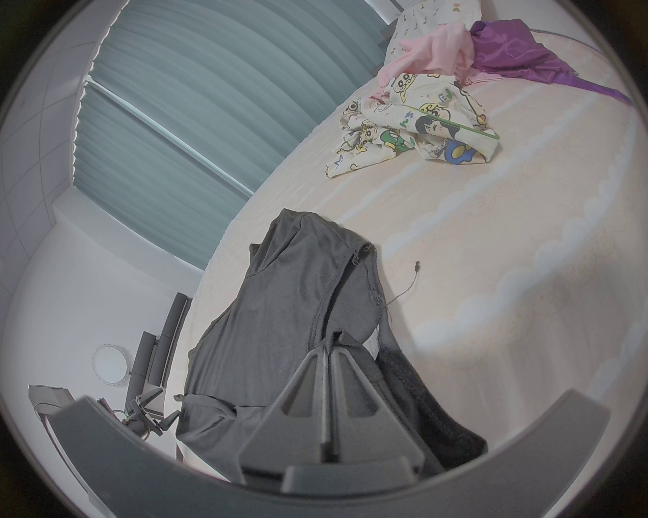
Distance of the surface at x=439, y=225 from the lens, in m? Close to 0.118 m.
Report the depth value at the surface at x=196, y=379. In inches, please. 11.8 in from the camera.
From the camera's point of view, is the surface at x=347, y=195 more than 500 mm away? No.
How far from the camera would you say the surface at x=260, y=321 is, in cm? Depth: 22.3 cm.
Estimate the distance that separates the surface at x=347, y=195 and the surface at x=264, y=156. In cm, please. I get 142.8 cm.
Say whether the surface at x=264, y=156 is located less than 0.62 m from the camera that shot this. No.
